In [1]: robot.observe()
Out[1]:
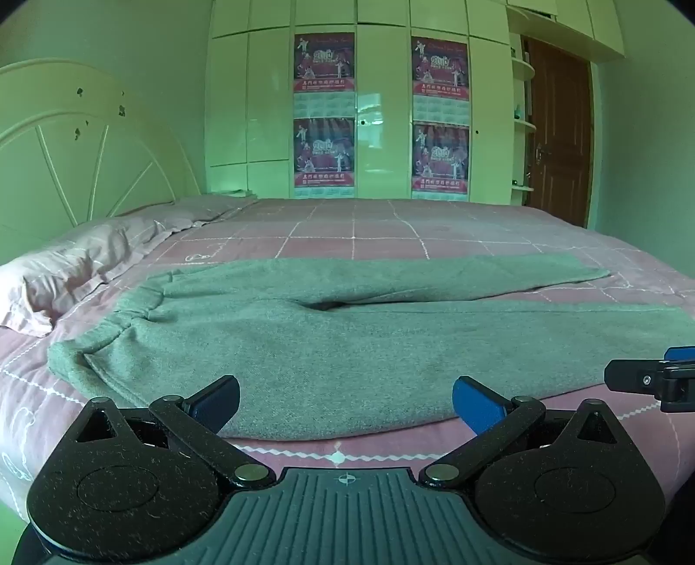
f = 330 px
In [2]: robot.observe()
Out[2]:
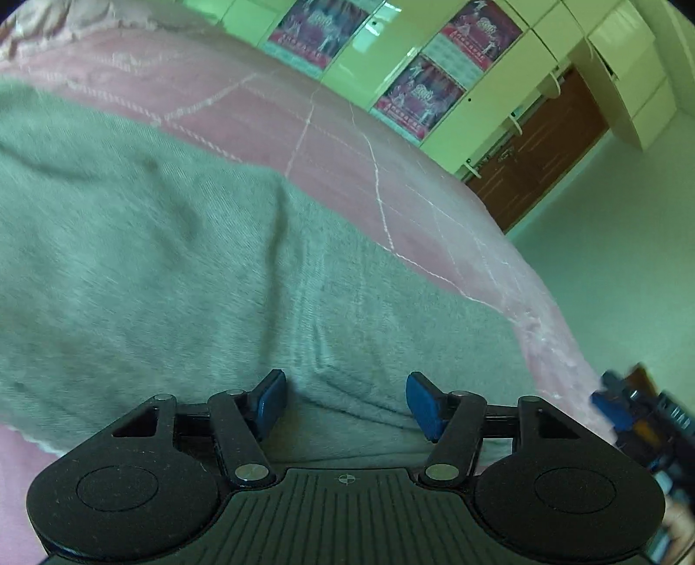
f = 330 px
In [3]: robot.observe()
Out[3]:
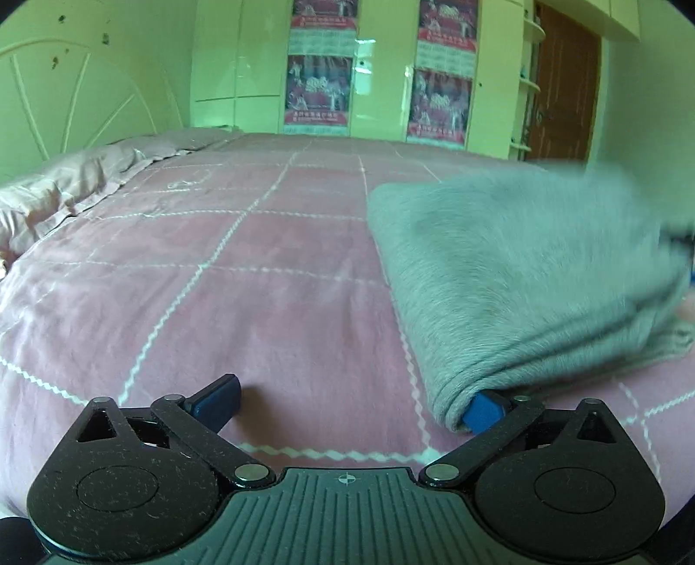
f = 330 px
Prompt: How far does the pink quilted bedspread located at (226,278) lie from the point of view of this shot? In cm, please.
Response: It's about 23 centimeters away.

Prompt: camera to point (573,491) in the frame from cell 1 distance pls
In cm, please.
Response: Roughly 5 centimeters from the viewpoint.

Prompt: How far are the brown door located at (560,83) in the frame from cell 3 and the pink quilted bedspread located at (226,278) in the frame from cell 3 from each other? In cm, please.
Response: It comes to 312 centimeters.

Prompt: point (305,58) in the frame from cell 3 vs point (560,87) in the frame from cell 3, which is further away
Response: Looks like point (560,87) in the frame from cell 3.

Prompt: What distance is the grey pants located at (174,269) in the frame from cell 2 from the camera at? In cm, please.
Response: I'd estimate 14 centimeters.

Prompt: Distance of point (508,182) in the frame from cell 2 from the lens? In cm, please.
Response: 255 centimeters, roughly.

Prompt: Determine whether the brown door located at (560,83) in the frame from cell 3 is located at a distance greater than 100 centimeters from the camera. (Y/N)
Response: Y.

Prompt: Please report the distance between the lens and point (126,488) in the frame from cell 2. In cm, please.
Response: Roughly 5 centimeters.

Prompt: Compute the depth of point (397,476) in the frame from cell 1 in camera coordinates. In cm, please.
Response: I'd say 6 centimeters.

